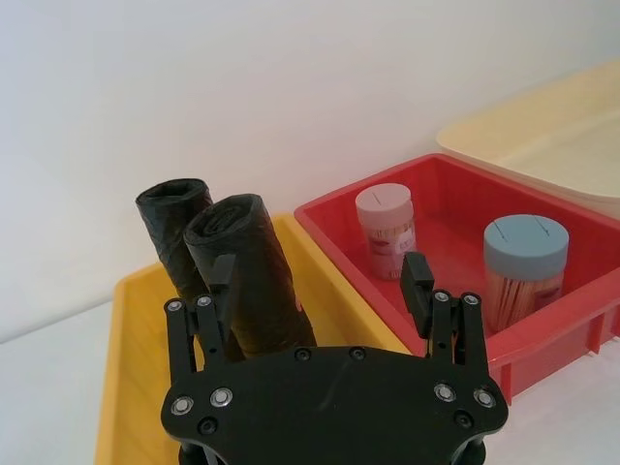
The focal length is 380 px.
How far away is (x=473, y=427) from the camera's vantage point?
3.93 inches

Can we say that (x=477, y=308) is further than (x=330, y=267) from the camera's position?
No

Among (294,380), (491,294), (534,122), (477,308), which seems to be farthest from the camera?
(534,122)

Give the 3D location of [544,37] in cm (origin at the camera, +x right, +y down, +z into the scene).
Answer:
(33.5, -27.9, 53.6)

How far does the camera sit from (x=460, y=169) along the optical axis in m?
0.422

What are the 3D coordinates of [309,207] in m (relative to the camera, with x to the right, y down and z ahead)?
(0.001, -0.029, 0.429)

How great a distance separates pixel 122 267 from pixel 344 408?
411 millimetres

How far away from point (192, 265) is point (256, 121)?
8.26 inches

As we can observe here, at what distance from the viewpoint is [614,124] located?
547 mm

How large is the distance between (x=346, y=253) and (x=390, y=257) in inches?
3.12

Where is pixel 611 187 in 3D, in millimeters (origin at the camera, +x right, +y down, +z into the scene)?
(369, -56, 459)

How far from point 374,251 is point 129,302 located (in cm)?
25.5

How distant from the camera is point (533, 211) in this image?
1.116 ft

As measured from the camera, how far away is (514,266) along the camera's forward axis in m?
0.259

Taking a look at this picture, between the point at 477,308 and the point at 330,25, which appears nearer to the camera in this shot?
the point at 477,308

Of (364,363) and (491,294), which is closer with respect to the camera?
(364,363)

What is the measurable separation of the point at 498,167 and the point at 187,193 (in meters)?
0.300

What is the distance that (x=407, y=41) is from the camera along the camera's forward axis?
467 mm

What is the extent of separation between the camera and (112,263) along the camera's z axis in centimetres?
43.8

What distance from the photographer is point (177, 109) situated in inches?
15.17

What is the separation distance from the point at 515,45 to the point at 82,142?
563 mm

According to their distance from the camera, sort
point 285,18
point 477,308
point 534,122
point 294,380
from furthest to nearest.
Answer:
point 534,122 > point 285,18 > point 477,308 > point 294,380

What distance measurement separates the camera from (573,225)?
301 millimetres
